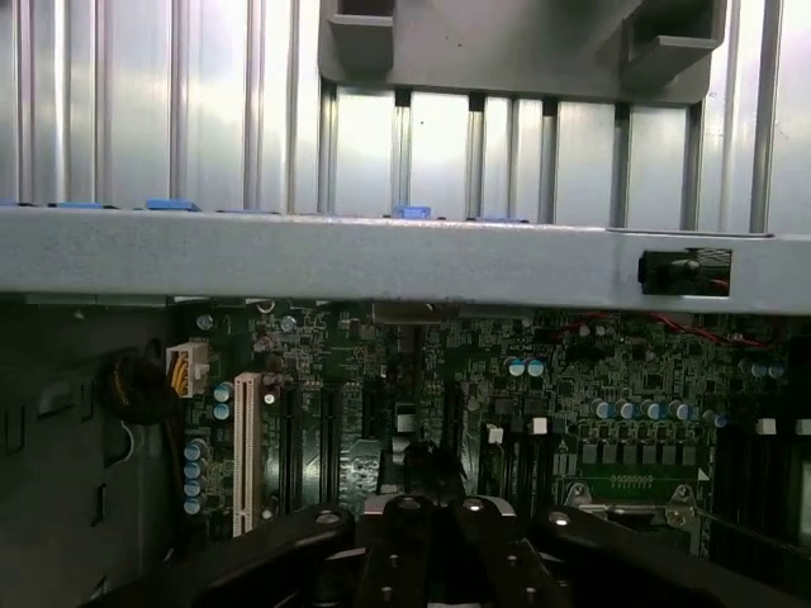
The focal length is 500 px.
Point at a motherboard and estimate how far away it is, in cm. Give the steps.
Position in the image: (596, 412)
Edges: (186, 420), (717, 431)
Size in pixels = √((717 − 186)² + (431 − 420)²) = 531 px
Actual size ≈ 27.3 cm
Depth = focal length × actual size ÷ size in pixels = 500 × 27.3 ÷ 531 = 25.7 cm
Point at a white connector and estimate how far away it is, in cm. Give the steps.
Position in the image: (193, 354)
Edges: (187, 342), (187, 397)
Size in pixels = 397 − 342 = 55 px
Actual size ≈ 2.5 cm
Depth = focal length × actual size ÷ size in pixels = 500 × 2.5 ÷ 55 = 22.7 cm
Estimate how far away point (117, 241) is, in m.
0.10
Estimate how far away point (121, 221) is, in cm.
9.8
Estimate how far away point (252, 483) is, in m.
0.24
